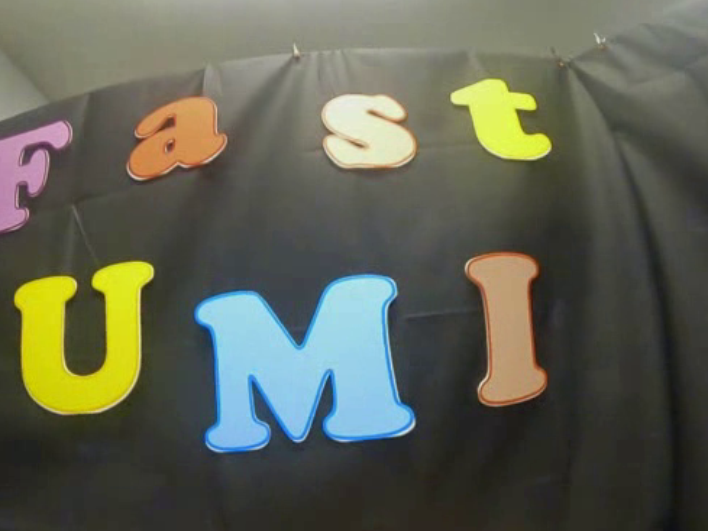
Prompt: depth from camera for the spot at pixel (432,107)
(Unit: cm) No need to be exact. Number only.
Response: 104

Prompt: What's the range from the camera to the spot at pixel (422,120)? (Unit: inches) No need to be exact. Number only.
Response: 40

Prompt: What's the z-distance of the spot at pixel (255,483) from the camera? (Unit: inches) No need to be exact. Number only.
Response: 30

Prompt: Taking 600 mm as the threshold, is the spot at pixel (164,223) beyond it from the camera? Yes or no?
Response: Yes

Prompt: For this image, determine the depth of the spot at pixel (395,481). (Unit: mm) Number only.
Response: 770

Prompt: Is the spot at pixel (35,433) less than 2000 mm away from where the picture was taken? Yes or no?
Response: Yes

